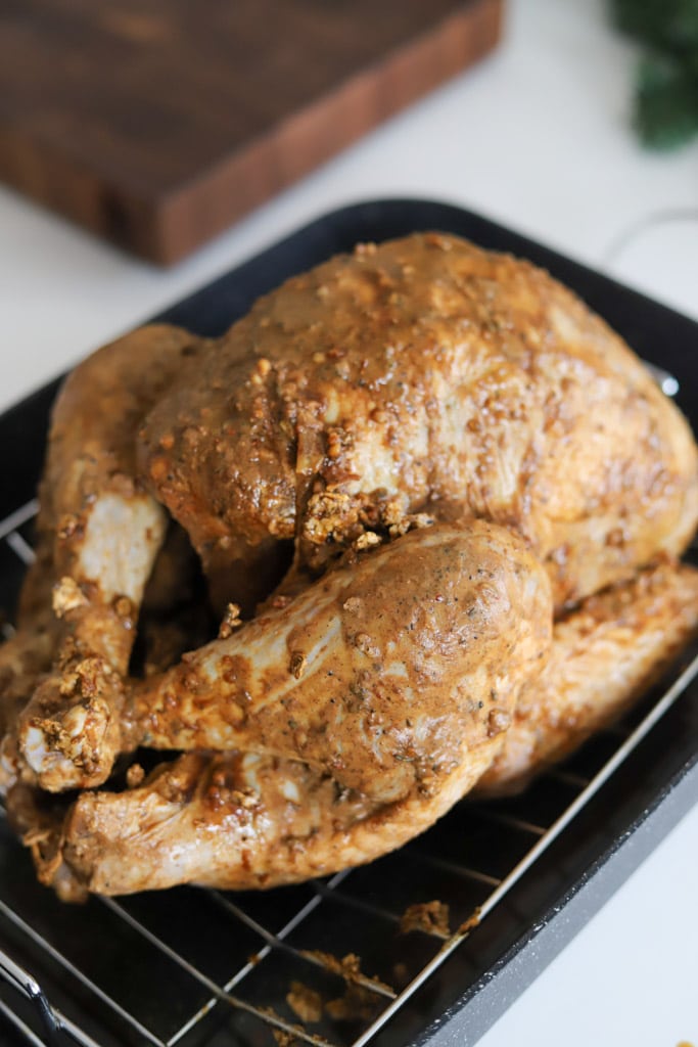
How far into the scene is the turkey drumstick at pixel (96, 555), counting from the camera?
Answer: The camera is 0.678 m from the turkey drumstick at pixel (96, 555).
